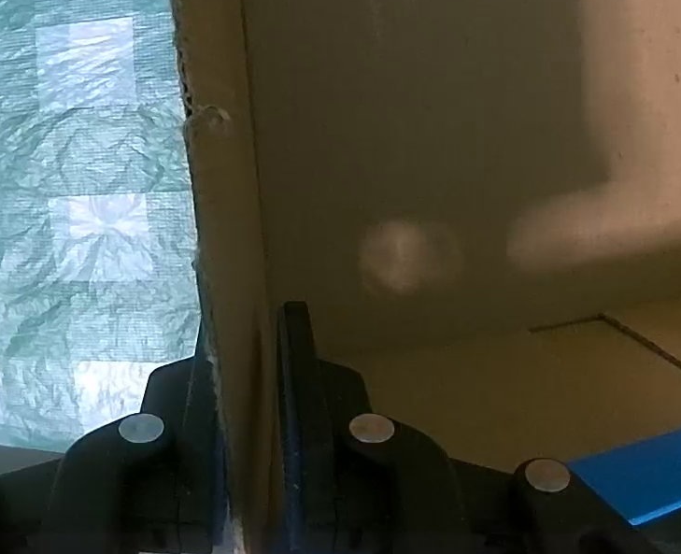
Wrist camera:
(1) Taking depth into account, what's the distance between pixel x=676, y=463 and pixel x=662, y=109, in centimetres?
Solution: 14.3
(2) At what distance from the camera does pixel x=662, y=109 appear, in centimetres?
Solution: 19.4
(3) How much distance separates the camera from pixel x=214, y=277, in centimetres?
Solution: 8.8
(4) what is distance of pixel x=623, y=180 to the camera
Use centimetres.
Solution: 19.8
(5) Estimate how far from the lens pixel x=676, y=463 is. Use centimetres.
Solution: 11.0
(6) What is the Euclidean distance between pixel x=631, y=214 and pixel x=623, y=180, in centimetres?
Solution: 1.4
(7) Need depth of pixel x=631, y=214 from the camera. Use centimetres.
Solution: 20.2
